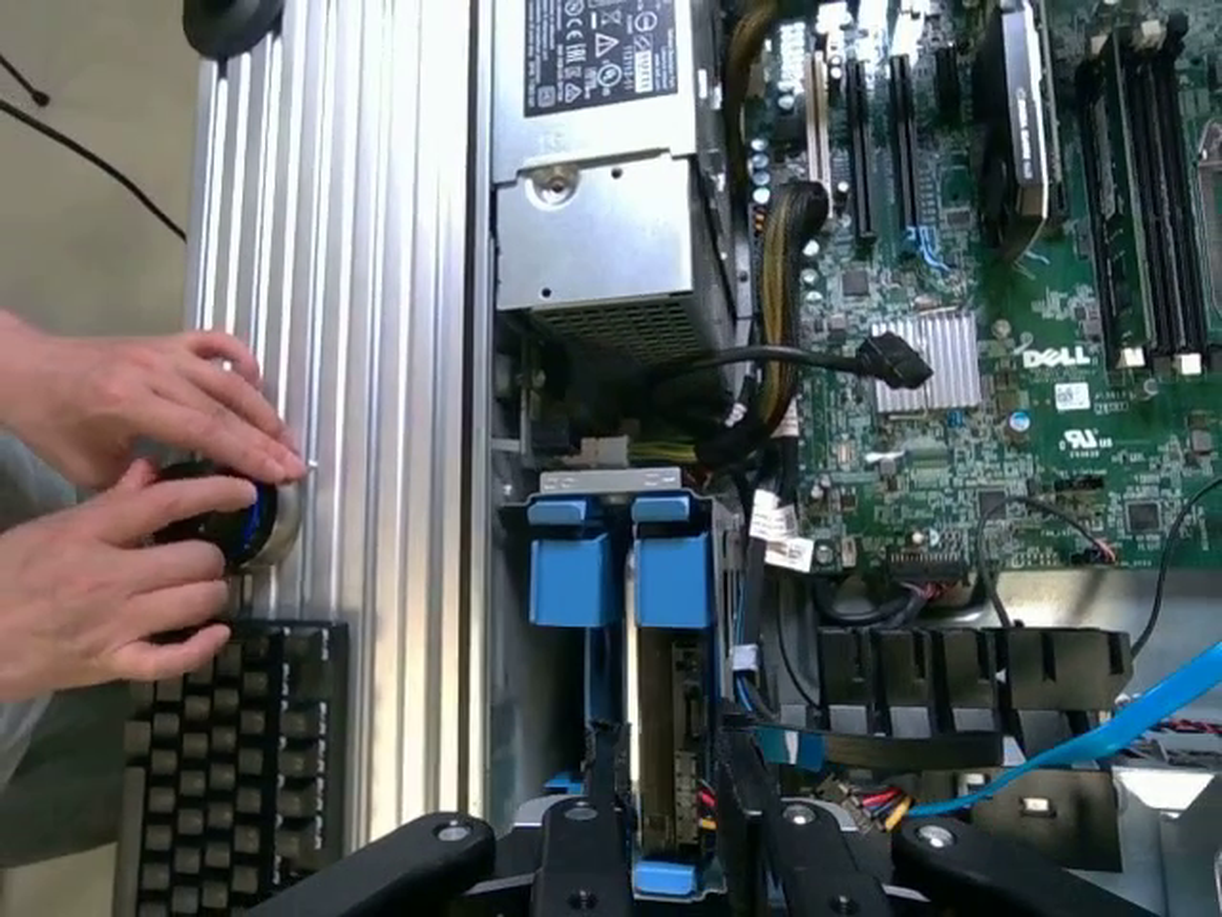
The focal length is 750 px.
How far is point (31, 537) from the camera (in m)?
0.340
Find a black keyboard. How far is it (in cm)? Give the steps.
Position in the image: (235, 744)
Endpoints: (129, 767), (342, 773)
Apparent size = √((342 − 129)² + (773 − 767)²) = 213 px
Actual size ≈ 12.0 cm
Distance from the camera = focal length × actual size ÷ apparent size = 750 × 12.0 ÷ 213 = 42.3 cm
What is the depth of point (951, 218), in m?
0.351
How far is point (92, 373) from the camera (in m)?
0.371
